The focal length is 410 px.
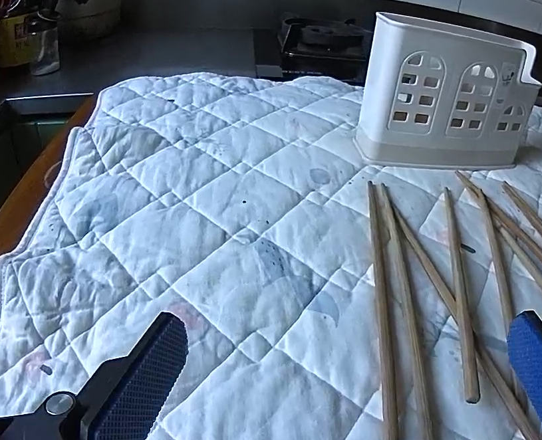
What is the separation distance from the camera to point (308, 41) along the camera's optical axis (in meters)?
0.789

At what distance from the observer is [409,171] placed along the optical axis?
1.271 ft

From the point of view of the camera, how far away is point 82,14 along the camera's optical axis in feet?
2.525

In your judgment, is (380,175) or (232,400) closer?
(232,400)

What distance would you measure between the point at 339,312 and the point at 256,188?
144 millimetres

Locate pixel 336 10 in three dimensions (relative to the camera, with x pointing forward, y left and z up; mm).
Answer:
(994, -157, 564)

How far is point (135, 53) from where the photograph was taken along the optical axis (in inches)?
29.94

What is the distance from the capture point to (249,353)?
0.218m

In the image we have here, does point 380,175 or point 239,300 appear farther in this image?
point 380,175

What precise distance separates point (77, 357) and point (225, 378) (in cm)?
8.7

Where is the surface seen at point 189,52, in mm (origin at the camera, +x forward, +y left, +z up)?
(774, 175, 332)

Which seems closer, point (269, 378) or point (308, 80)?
point (269, 378)

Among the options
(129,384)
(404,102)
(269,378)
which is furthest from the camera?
(404,102)

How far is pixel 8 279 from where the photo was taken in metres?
0.232

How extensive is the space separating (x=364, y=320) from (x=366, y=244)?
74 mm

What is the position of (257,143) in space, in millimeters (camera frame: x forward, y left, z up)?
(413, 15, 77)

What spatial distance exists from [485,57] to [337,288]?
262 mm

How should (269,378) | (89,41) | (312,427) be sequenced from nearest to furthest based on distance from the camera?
1. (312,427)
2. (269,378)
3. (89,41)

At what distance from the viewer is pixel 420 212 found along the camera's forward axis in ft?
1.088

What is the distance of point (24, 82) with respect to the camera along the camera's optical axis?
2.057 feet

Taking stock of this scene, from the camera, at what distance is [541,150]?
0.462 meters

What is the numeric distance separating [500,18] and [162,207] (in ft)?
4.019

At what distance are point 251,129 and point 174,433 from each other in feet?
1.094
